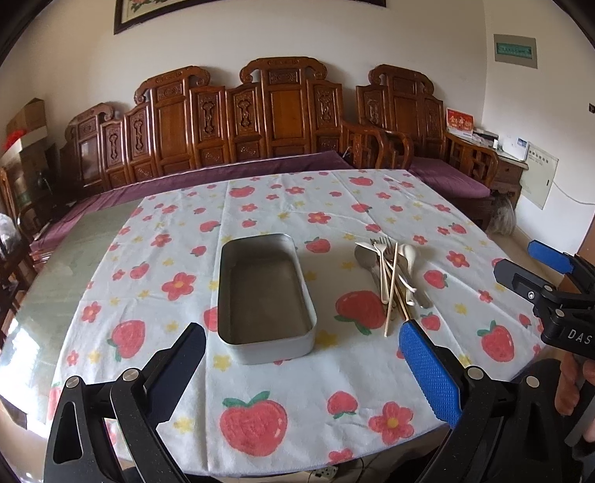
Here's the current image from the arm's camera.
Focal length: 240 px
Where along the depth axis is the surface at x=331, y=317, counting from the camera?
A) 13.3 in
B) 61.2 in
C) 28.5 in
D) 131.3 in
A)
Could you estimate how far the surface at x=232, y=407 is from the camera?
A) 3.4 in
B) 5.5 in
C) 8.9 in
C)
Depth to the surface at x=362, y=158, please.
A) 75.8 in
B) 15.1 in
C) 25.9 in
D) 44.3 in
D)
